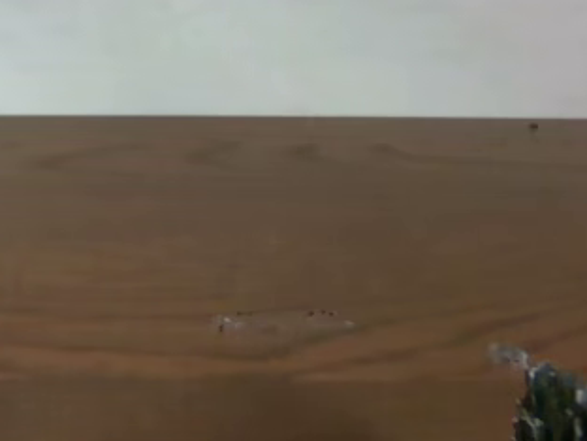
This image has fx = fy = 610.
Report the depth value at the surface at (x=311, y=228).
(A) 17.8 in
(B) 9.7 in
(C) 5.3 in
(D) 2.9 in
(A) 17.8 in

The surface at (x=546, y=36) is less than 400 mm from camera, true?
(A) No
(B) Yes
(A) No

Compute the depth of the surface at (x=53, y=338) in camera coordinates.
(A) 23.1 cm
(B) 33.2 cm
(B) 33.2 cm

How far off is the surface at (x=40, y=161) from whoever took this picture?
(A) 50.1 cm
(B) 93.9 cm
(A) 50.1 cm

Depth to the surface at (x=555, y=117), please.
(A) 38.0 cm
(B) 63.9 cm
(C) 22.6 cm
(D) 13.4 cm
(B) 63.9 cm

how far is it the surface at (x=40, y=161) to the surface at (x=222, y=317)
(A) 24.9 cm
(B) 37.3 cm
(A) 24.9 cm

